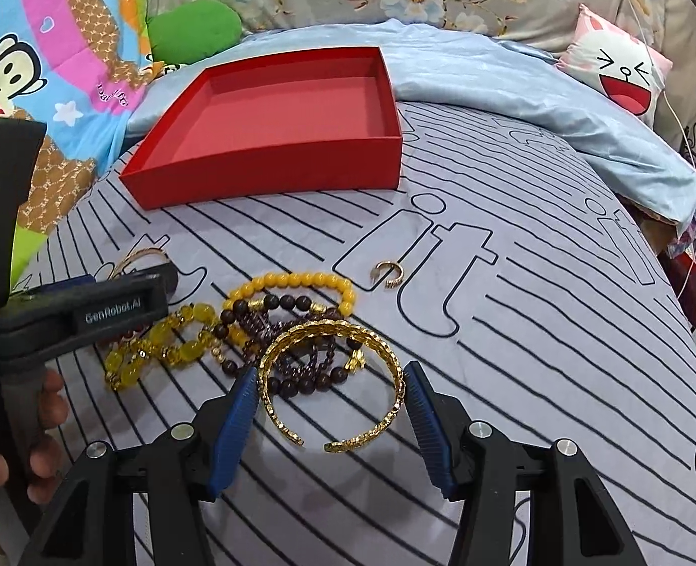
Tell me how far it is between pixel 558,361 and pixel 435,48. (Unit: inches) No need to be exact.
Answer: 30
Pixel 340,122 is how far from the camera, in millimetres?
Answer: 292
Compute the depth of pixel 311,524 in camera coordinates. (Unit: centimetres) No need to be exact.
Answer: 10
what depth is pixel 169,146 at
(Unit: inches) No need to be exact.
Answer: 11
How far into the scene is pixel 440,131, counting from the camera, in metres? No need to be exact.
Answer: 0.30
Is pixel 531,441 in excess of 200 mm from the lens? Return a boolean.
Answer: False
